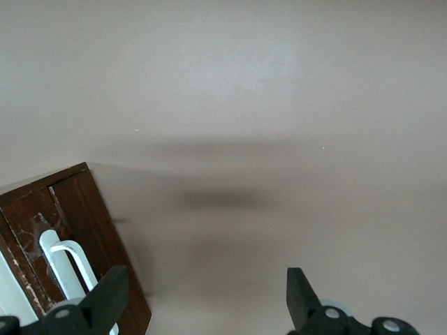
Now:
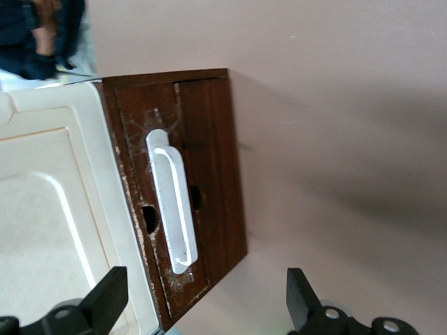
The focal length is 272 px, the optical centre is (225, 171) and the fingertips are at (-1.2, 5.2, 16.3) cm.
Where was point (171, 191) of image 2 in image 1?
[74, 281]
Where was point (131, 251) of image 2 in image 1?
out of view
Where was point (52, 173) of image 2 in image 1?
out of view
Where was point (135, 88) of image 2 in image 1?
[17, 202]
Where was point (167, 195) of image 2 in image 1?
[72, 287]
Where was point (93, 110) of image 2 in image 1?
out of view
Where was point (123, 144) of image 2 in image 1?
[20, 255]
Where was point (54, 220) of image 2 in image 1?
out of view
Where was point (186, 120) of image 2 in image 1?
[67, 214]
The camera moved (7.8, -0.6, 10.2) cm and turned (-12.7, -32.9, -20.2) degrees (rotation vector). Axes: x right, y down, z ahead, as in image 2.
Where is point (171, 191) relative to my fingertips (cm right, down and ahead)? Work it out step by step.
Match in image 1: (74, 281)
Lens distortion: small
Corrected for the turn = (74, 281) rotated by (12.7, 32.9, 20.2) degrees = (230, 182)
Shift in x = 230 − 171 = 59 px
Pixels from centre = 230 − 225 = 5 px
Depth = (focal length × move right − pixels from centre × move ahead) ÷ shift = (272 × 7.8 − 5 × 10.2) ÷ 59 = (2121.6 − 51) ÷ 59 = 2070.6 ÷ 59 = 35.1 cm
Right of the camera = (x − centre x) × depth ÷ focal length = (171 − 225) × 35.1 ÷ 272 = -7.0 cm
Down from the camera = (y − centre y) × depth ÷ focal length = (191 − 171) × 35.1 ÷ 272 = 2.6 cm
Offset = (right, down, depth) − fingertips = (-7.0, 2.6, 35.1) − (-1.2, 5.2, 16.3) = (-5.8, -2.6, 18.8) cm
Between the fingers? no
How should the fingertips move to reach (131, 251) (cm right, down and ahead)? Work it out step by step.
Match in image 1: out of view, so can't triangulate
Depth ≈ 33.8 cm
Right of the camera = (x − centre x) × depth ÷ focal length = (131 − 225) × 33.8 ÷ 272 = -11.7 cm
Down from the camera = (y − centre y) × depth ÷ focal length = (251 − 171) × 33.8 ÷ 272 = 9.9 cm
Offset = (right, down, depth) − fingertips = (-11.7, 9.9, 33.8) − (-1.2, 5.2, 16.3) = (-10.5, 4.7, 17.5) cm
Between the fingers? no
